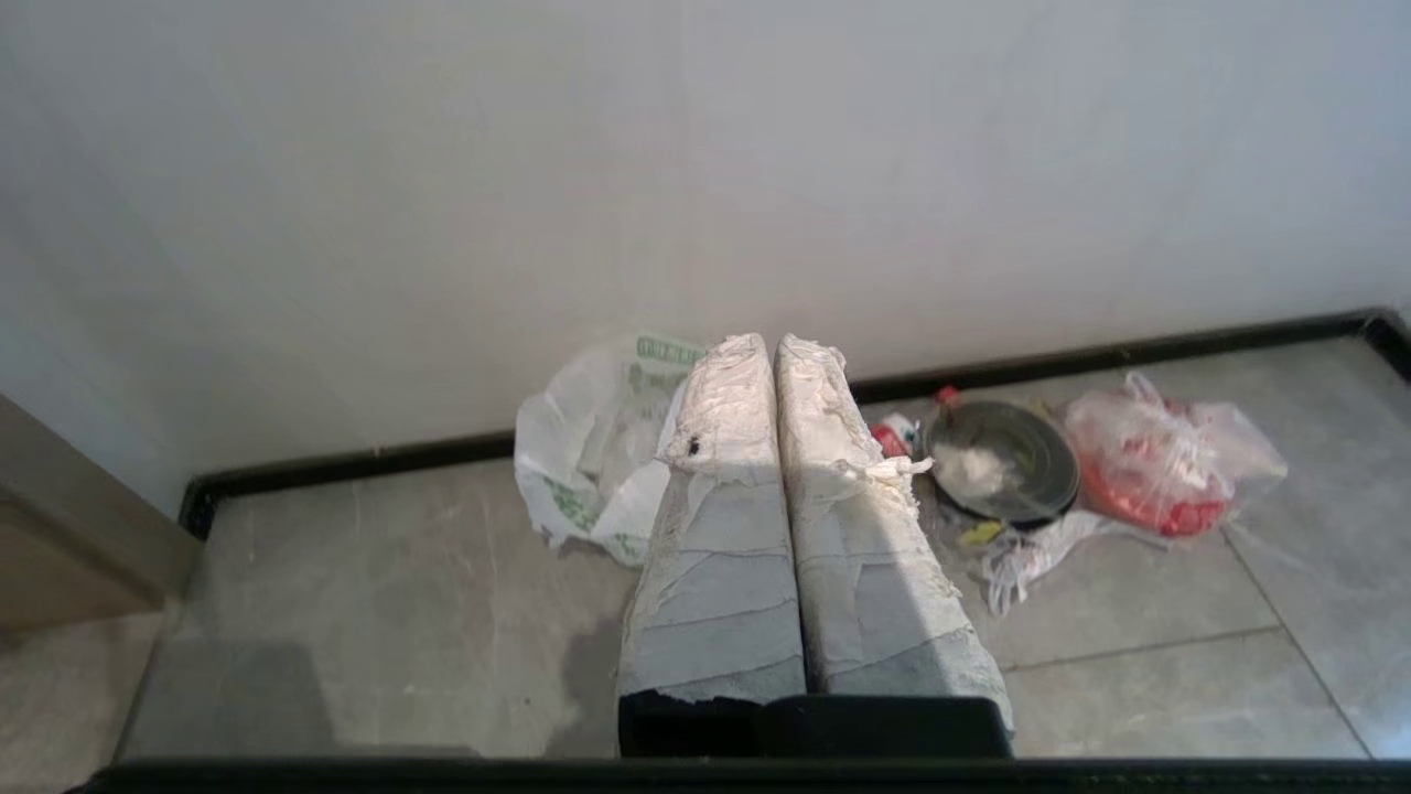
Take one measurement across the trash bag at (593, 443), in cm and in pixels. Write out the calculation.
Actual size ≈ 22.8 cm
Opposite edges: (565, 540), (625, 337)
Size in pixels = √((625 − 565)² + (540 − 337)²) = 212 px
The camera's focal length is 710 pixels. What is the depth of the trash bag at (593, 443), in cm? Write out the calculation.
Depth = focal length × actual size ÷ size in pixels = 710 × 22.8 ÷ 212 = 76.4 cm
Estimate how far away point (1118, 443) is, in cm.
79.4
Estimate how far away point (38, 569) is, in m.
0.716
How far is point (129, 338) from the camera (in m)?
0.713
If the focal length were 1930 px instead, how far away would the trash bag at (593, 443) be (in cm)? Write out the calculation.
Depth = focal length × actual size ÷ size in pixels = 1930 × 22.8 ÷ 212 = 207.6 cm
